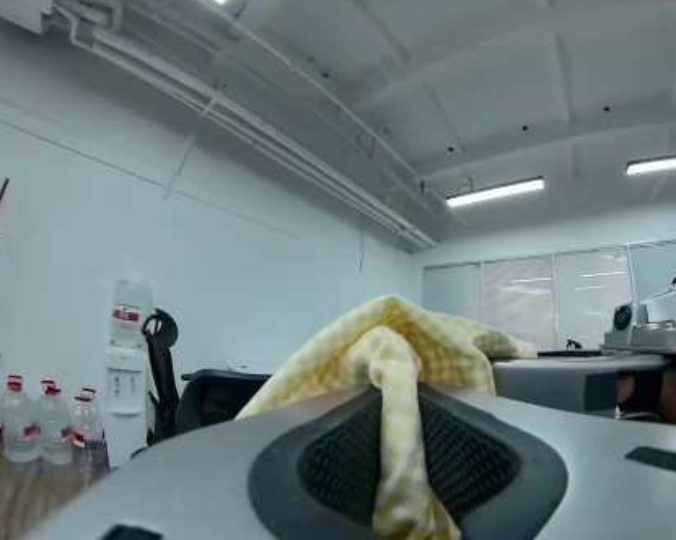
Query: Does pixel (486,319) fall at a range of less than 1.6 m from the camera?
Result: no
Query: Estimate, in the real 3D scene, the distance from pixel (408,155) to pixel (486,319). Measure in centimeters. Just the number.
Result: 268.5
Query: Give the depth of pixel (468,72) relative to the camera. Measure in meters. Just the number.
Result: 1.830
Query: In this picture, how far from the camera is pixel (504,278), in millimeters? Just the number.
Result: 3010
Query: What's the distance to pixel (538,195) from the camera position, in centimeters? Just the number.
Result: 279.9
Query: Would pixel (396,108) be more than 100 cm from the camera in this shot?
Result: yes
